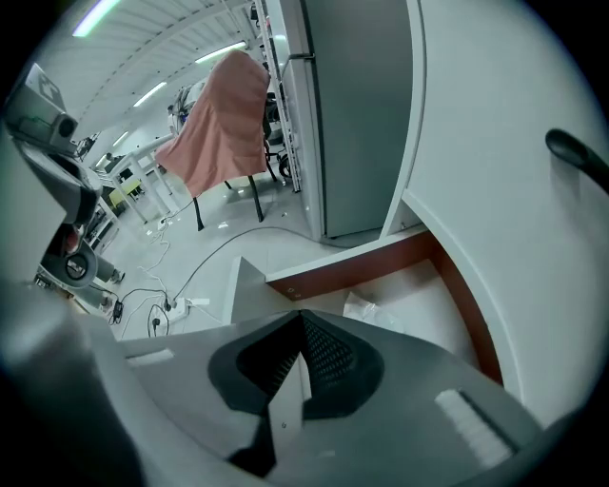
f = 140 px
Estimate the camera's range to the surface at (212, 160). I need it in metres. 0.616
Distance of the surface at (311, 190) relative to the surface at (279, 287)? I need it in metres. 0.369
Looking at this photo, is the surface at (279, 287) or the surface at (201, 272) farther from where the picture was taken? surface at (201, 272)
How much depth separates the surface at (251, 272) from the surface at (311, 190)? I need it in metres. 0.303
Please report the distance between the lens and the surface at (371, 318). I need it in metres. 0.204
